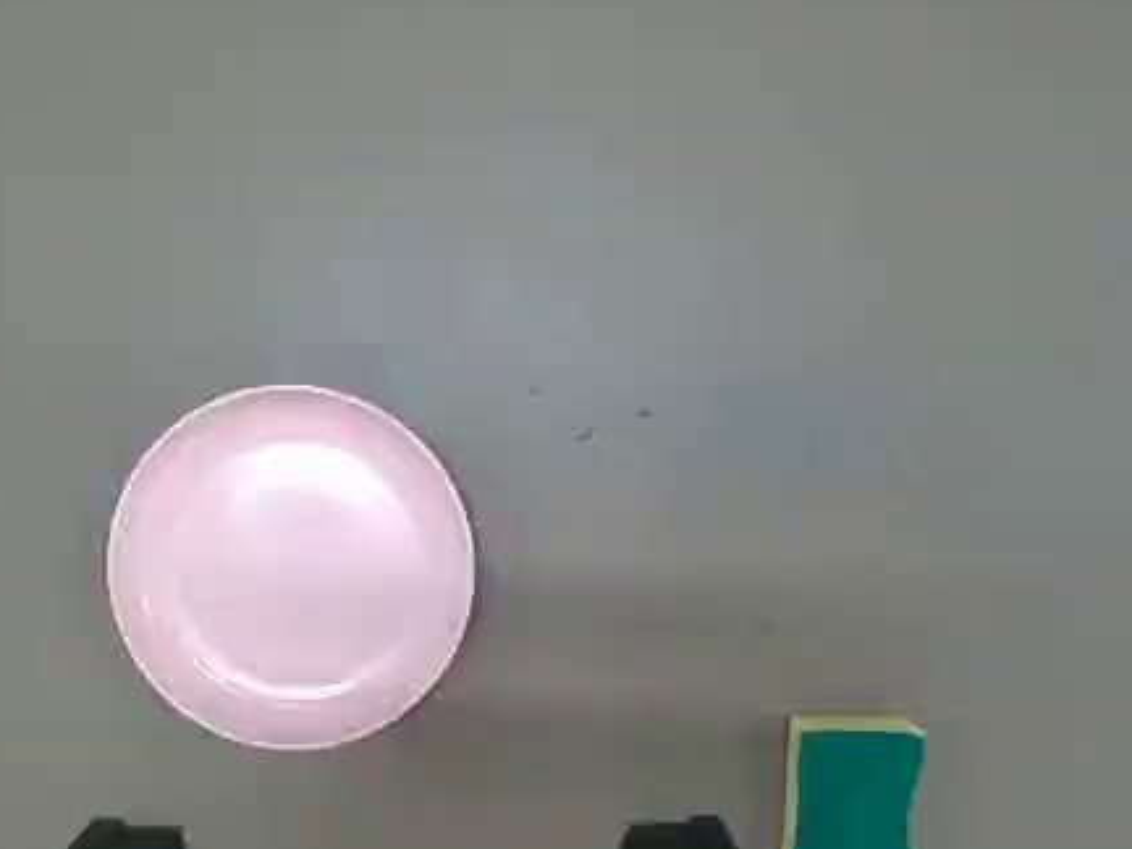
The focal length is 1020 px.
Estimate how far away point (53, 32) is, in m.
0.546
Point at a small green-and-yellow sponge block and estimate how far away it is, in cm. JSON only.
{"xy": [852, 766], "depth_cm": 54.5}
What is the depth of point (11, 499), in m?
0.570
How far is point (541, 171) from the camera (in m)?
0.546
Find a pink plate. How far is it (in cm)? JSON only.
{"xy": [289, 551], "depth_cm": 56.5}
